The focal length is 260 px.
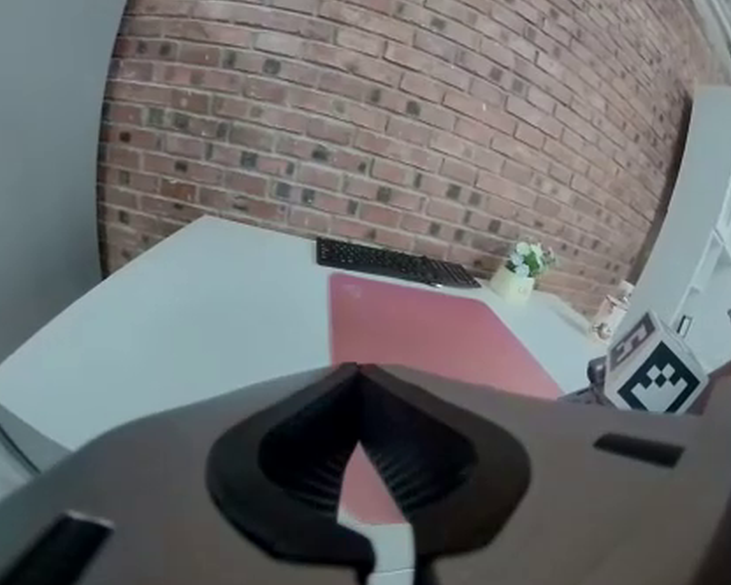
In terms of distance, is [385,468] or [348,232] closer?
[385,468]

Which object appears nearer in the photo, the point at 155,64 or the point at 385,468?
the point at 385,468

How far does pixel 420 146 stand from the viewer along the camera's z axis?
0.601 m

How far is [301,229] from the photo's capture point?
67.4cm

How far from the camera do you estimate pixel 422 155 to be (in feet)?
2.016

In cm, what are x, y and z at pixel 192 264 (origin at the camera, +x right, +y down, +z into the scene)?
(-30.5, -4.0, 41.3)

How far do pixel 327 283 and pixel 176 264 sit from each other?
28.0 cm

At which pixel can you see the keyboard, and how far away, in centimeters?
[396, 262], 65.4 centimeters

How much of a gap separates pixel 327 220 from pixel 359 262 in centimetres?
16.5

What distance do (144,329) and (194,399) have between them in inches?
4.79

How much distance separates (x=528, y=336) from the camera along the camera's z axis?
0.554 metres

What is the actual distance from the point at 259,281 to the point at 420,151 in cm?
50.5

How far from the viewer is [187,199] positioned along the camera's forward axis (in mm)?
579

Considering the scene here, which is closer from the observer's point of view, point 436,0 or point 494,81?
point 436,0

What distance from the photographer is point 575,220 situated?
0.798 metres

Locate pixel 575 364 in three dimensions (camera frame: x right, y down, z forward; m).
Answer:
(0.452, 0.174, 0.500)

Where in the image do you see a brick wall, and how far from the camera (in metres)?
(378, 57), 0.466 metres

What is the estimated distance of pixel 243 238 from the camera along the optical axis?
22.19 inches

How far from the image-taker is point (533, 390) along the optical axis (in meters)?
0.396
